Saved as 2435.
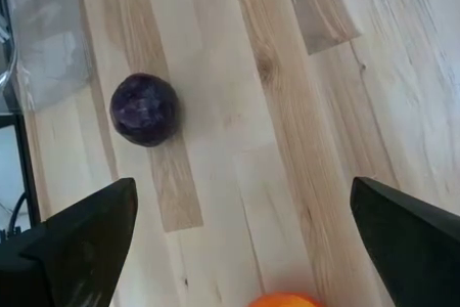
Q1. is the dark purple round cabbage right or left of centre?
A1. left

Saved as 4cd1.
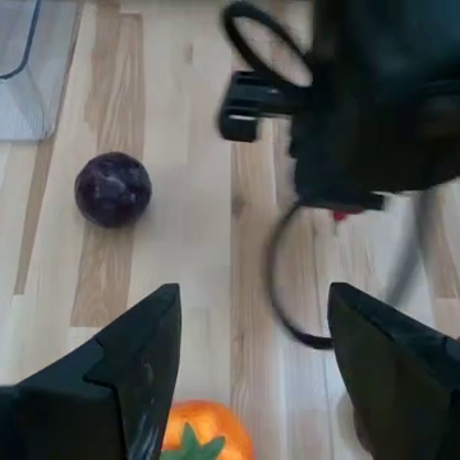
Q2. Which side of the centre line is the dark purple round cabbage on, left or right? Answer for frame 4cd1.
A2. left

